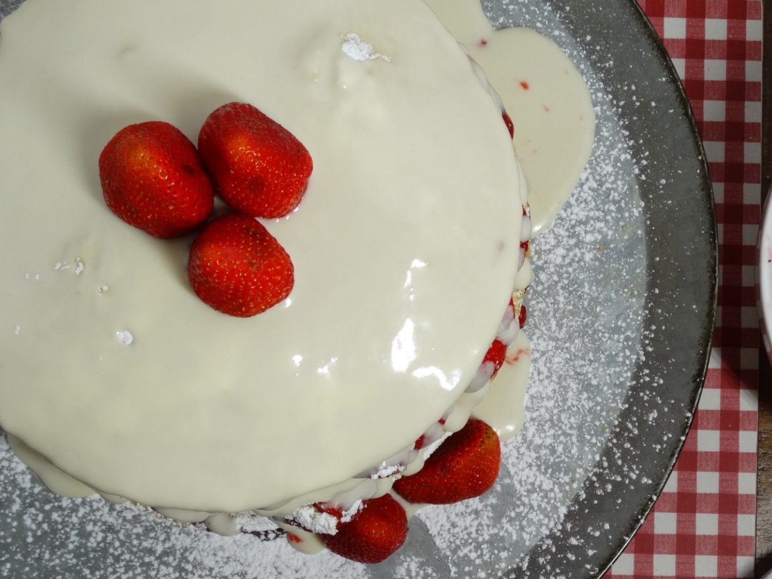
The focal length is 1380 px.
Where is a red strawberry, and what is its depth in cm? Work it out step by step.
Pixel: (155, 180)
Edges: (117, 133), (195, 227)
Size in the image = √((195 - 117)² + (227 - 133)²) = 122 px
Actual size ≈ 3.6 cm
Depth = focal length · actual size / size in the image = 1380 · 3.6 / 122 = 40.7 cm
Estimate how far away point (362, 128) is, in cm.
43.7
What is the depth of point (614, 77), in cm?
51.8
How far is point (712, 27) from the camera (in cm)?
54.1
